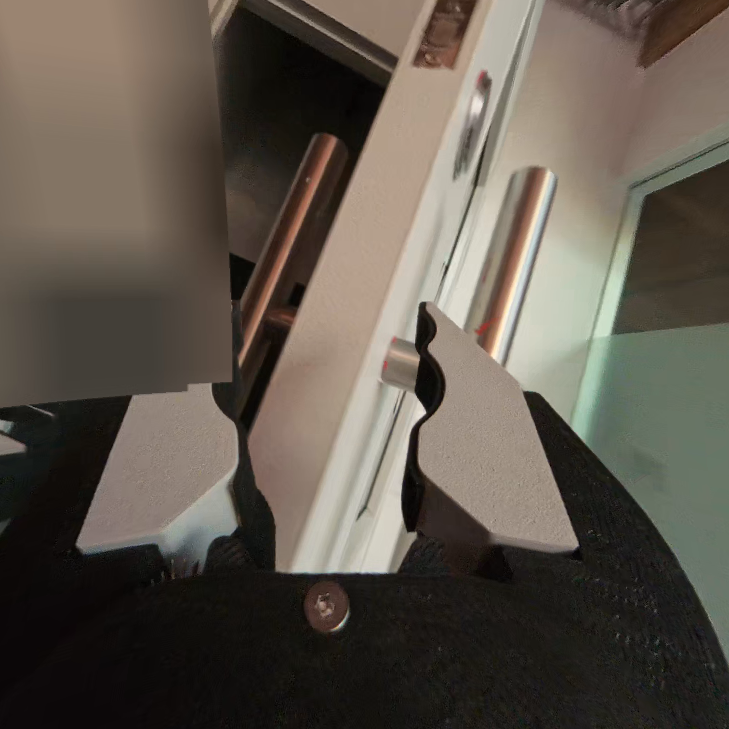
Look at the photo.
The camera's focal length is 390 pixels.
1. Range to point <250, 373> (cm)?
25.9 centimetres.
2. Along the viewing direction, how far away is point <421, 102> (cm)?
22.2 centimetres.
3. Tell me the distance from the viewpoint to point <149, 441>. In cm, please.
7.6 centimetres.
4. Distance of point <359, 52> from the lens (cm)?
109.7 centimetres.
